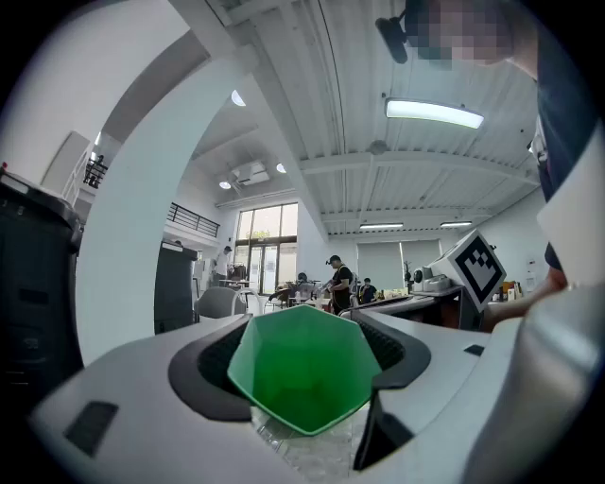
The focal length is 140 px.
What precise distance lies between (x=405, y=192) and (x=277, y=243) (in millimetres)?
4842

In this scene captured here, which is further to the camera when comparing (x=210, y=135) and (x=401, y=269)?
(x=401, y=269)

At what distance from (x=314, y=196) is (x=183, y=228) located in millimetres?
5665

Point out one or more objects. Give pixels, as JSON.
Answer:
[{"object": "cup", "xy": [302, 370]}]

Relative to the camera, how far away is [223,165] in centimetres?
501.6

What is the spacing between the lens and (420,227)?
13.656 ft

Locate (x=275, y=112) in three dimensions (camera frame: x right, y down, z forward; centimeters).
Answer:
(-25.0, -127.0, 108.9)

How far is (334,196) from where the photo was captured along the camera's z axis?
9.670 feet

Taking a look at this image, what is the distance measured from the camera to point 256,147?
13.907 ft

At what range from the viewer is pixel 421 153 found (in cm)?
148.9

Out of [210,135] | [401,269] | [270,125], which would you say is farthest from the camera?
[401,269]

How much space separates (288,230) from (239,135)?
3.954 m

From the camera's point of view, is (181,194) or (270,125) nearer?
(270,125)

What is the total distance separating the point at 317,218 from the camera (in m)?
3.542

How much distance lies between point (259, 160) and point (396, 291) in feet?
22.432

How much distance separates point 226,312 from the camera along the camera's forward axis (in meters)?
1.027

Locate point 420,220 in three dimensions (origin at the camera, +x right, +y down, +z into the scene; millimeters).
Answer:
(3599, -667, 3581)

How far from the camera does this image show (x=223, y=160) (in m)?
4.725
